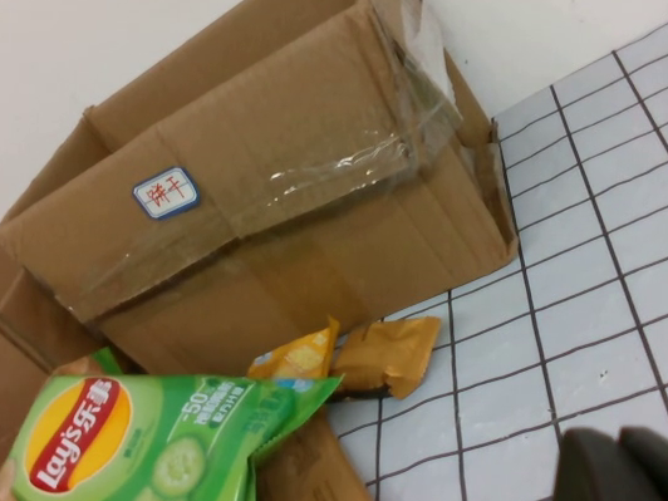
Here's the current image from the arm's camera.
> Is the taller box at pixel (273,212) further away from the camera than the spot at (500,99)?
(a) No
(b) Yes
a
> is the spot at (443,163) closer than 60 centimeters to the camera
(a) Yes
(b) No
a
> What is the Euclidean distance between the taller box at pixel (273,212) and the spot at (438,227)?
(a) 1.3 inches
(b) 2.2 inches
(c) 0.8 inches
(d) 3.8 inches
d
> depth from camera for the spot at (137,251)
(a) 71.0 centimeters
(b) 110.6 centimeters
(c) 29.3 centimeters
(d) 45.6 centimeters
d
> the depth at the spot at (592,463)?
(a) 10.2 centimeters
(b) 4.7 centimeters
a
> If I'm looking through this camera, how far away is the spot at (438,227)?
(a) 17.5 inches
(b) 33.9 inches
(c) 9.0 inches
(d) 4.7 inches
a
